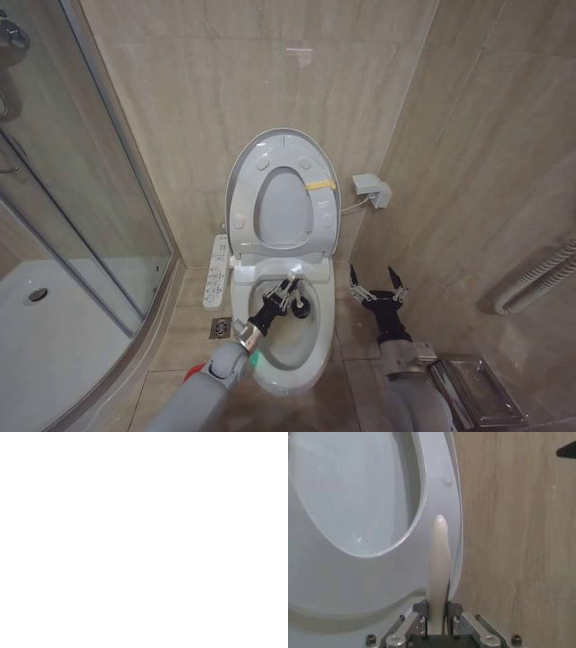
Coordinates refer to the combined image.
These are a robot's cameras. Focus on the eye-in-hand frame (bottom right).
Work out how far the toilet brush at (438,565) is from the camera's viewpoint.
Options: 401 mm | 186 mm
186 mm
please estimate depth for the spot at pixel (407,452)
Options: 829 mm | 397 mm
397 mm
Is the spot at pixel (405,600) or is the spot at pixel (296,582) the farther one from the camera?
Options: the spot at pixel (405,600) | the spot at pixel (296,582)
the spot at pixel (405,600)
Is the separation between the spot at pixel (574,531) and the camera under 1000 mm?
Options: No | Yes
Yes
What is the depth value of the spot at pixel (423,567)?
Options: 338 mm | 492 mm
338 mm
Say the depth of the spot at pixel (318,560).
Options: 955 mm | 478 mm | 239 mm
239 mm
